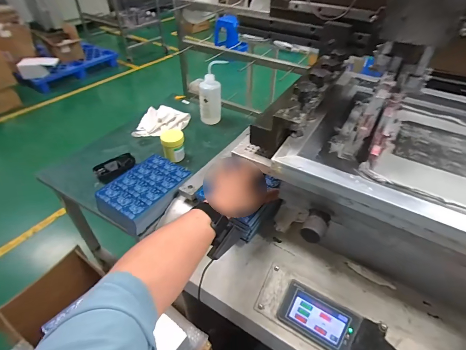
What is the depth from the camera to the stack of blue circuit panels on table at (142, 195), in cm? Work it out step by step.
Edges: (165, 158), (116, 223)
Actual size across the view ≈ 20.7 cm
Size in the image = √((165 - 116)² + (223 - 158)²) = 81 px
Focal length ≈ 270 px
Depth = focal length × actual size / size in the image = 270 × 20.7 / 81 = 69.0 cm
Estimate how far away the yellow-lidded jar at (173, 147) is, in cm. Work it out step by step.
Edges: (173, 128), (173, 162)
Actual size across the view ≈ 10.2 cm
Size in the image = 162 - 128 = 34 px
Depth = focal length × actual size / size in the image = 270 × 10.2 / 34 = 81.0 cm
